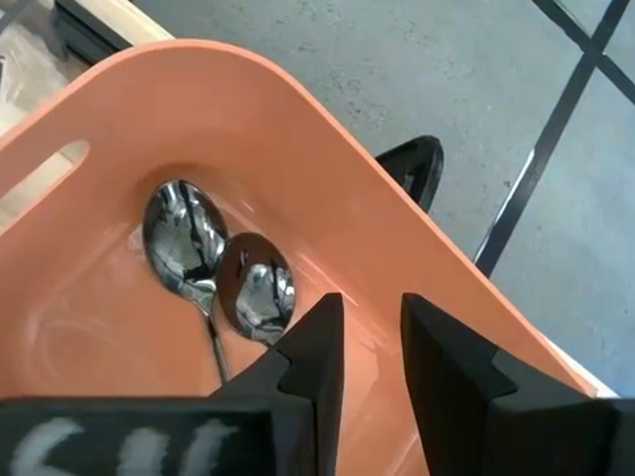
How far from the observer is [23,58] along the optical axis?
0.751ft

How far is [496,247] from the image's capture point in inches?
50.72

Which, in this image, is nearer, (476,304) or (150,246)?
(476,304)

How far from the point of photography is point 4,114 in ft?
0.739

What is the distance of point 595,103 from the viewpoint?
1445 millimetres

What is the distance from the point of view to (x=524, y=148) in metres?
1.341

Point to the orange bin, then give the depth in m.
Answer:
(299, 172), 0.196 m

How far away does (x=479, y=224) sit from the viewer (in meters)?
1.278

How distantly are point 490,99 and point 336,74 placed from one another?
505 millimetres

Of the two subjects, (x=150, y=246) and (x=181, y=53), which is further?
(x=150, y=246)

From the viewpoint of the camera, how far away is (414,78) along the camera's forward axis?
124.6cm

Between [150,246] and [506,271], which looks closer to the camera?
[150,246]

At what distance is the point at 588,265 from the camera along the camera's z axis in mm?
1388

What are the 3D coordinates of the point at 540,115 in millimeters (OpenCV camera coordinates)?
(729, -400, 1369)

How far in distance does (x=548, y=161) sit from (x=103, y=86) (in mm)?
1492

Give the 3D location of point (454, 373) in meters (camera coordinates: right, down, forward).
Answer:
(0.024, 0.024, 0.075)

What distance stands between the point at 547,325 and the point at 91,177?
1449 mm

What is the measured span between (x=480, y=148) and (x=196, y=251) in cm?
124.3
